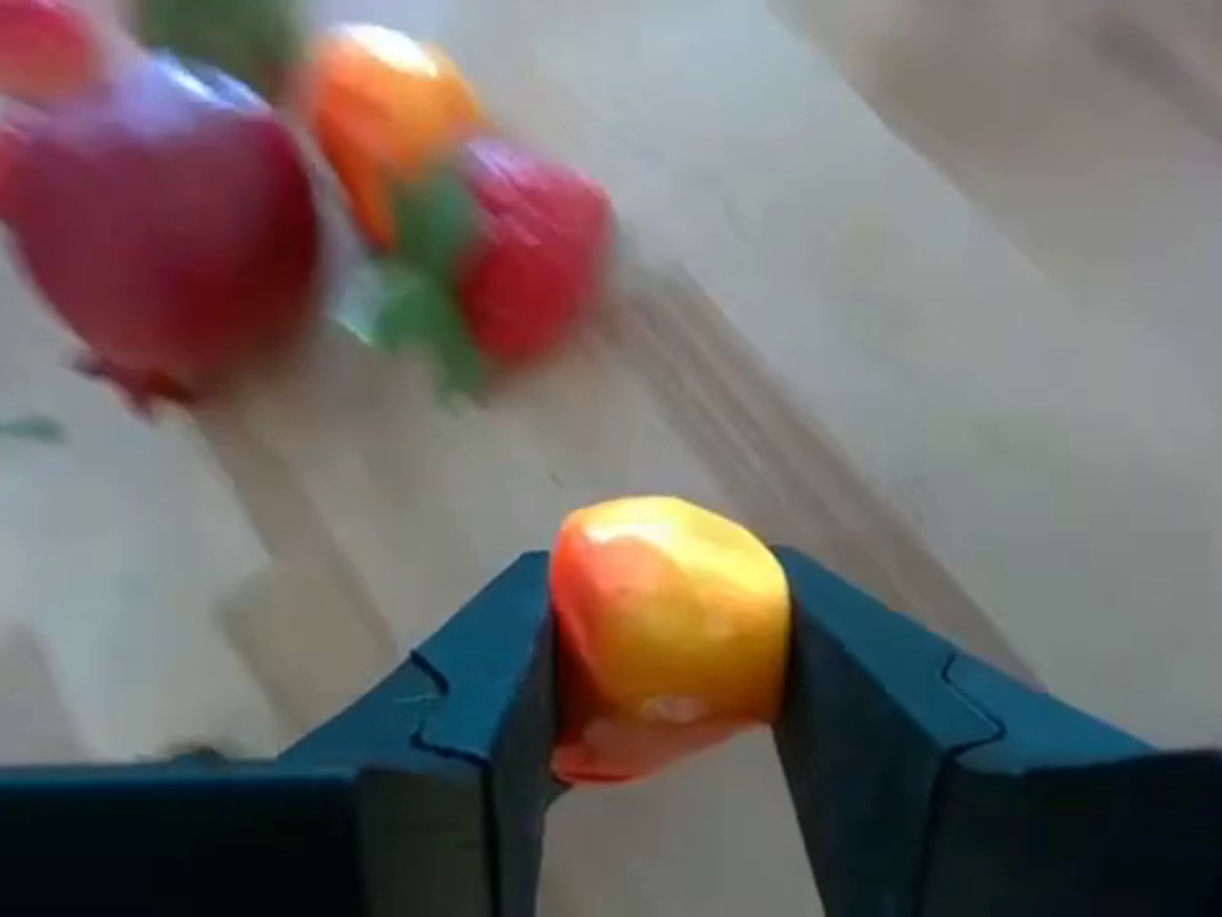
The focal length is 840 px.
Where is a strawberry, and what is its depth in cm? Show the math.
Position in the image: (528, 253)
Edges: (437, 365), (532, 153)
Apparent size = sqrt((532 - 437)**2 + (365 - 153)**2) = 232 px
True size ~ 3.6 cm
Distance = focal length * true size / apparent size = 840 * 3.6 / 232 = 13.0 cm
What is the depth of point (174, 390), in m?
0.153
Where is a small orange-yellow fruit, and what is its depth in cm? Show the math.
Position in the image: (665, 612)
Edges: (667, 496), (674, 761)
Apparent size = sqrt((674 - 667)**2 + (761 - 496)**2) = 265 px
True size ~ 2.9 cm
Distance = focal length * true size / apparent size = 840 * 2.9 / 265 = 9.2 cm
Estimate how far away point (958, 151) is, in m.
0.141
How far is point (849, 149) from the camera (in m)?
0.145
